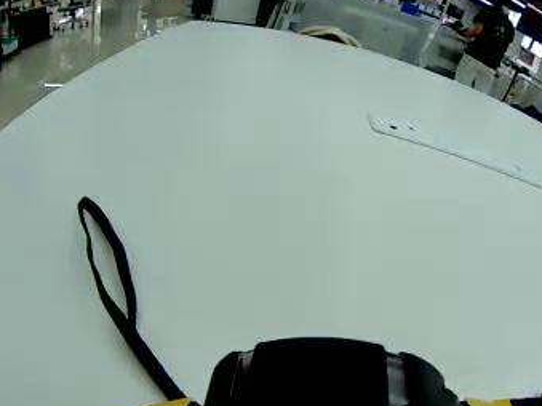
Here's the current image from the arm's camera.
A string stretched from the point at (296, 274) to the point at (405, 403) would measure 13.8 cm.
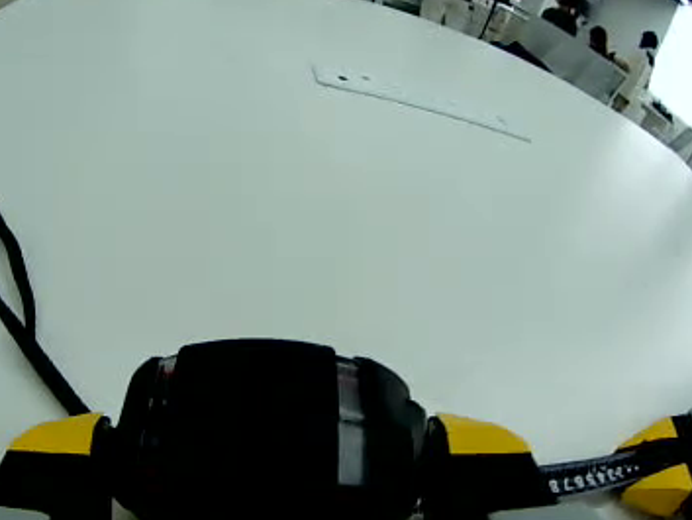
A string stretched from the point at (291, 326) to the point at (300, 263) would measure 4.1 cm.
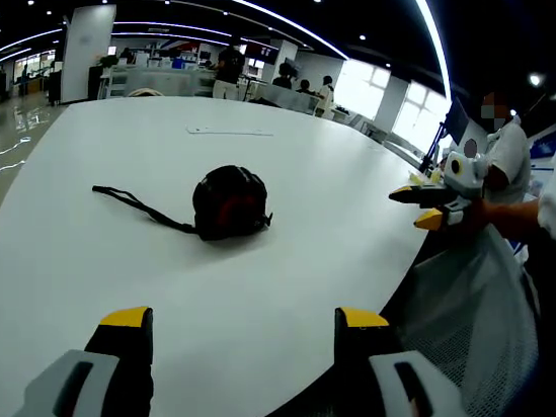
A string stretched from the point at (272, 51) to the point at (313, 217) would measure 395.3 cm.
